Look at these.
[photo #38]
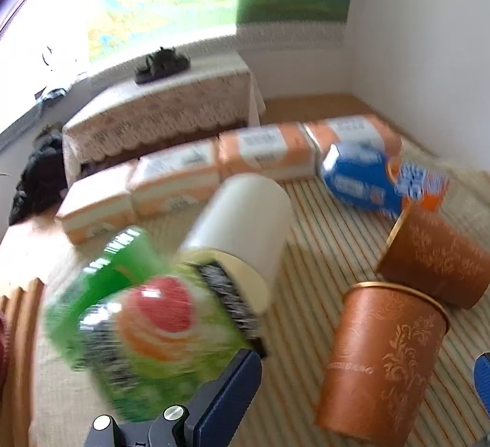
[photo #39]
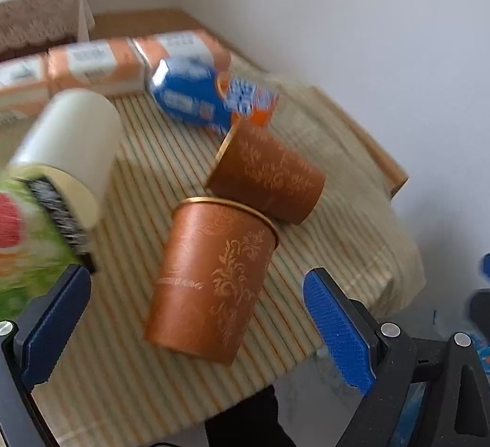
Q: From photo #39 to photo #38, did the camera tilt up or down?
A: up
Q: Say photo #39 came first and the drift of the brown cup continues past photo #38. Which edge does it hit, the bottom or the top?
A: the bottom
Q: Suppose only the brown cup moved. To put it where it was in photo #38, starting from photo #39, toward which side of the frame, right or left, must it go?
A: right
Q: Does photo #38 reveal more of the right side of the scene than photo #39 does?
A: no
